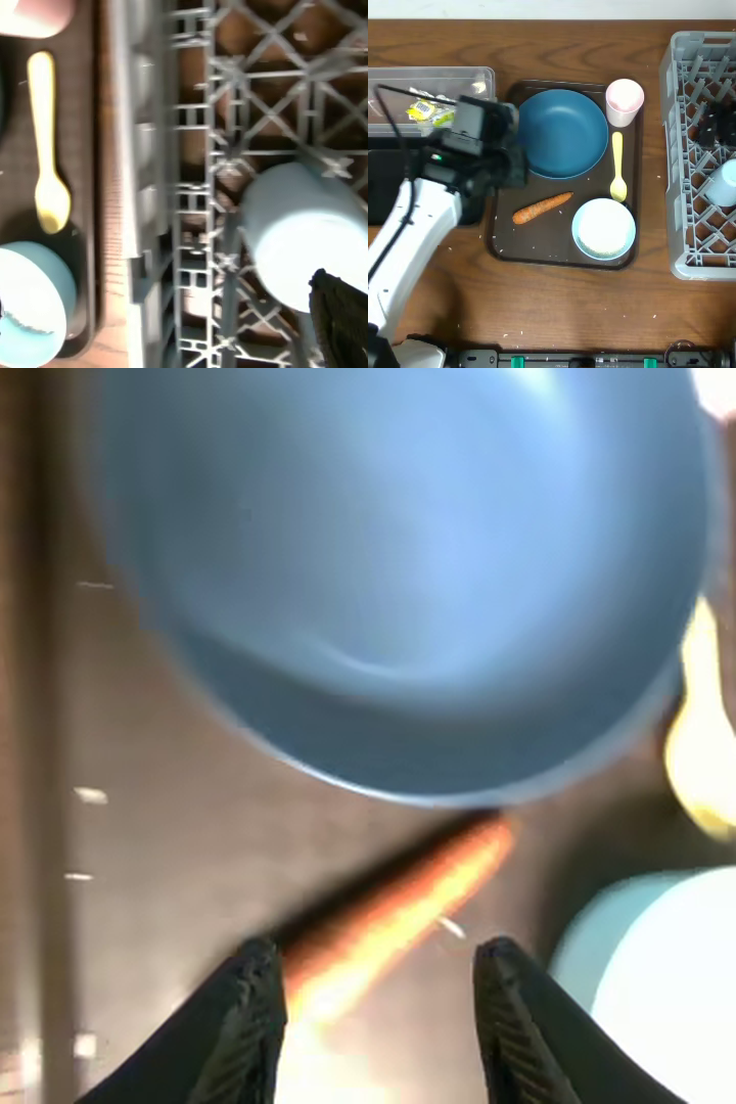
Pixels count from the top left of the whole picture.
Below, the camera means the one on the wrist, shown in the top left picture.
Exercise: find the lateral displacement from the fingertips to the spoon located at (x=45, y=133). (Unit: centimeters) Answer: 9.3cm to the left, roughly.
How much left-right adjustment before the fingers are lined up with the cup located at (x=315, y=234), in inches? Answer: Approximately 3.1in to the right.
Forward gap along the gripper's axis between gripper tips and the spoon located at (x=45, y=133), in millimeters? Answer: Estimated 214mm.
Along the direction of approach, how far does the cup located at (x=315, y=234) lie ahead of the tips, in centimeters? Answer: 6.1cm or so.
